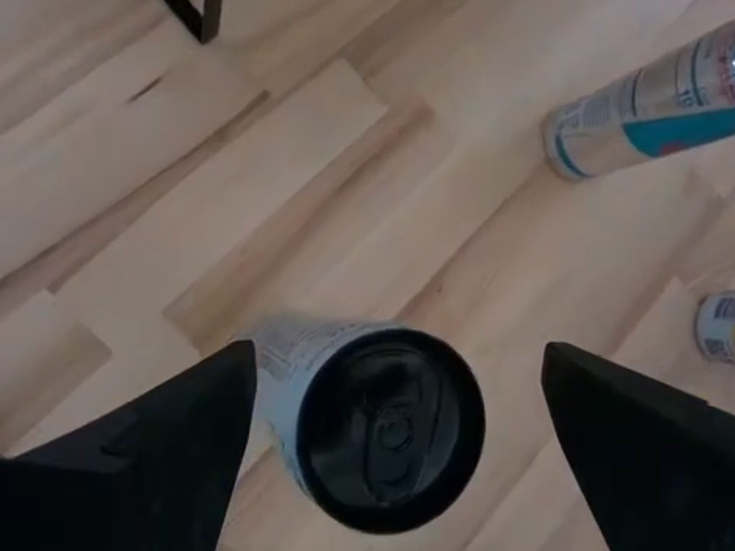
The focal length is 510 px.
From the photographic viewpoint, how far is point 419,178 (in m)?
0.31

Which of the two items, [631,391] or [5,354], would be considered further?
[5,354]

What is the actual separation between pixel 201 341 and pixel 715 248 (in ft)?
1.28

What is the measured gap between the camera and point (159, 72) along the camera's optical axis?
26.5 centimetres

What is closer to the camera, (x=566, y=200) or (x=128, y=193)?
(x=128, y=193)

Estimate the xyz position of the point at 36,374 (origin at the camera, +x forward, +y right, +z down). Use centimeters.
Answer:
(24.1, -16.0, 4.8)

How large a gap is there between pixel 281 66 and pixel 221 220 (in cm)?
9.5

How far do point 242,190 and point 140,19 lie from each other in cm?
10.2

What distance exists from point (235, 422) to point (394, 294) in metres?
0.22

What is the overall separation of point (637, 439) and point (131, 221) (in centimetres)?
24.9

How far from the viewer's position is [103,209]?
0.831 ft

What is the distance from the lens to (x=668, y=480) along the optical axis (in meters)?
0.07

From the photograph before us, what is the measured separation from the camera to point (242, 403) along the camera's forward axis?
3.74 inches

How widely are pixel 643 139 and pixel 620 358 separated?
0.16 metres

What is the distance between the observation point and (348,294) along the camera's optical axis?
0.29 meters

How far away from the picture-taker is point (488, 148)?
33.1 centimetres

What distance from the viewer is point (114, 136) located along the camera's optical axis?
0.841 ft

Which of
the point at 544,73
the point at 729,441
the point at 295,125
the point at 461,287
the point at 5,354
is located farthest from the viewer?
the point at 544,73

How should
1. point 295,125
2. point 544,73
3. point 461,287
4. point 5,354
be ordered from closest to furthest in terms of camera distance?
1. point 5,354
2. point 295,125
3. point 461,287
4. point 544,73

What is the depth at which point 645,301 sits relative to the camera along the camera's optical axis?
37.2 centimetres

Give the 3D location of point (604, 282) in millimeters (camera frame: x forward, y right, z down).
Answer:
(360, 170, 5)

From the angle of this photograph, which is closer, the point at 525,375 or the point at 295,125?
the point at 295,125

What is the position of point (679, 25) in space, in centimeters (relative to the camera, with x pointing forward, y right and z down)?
(39.4, 24.5, -19.6)
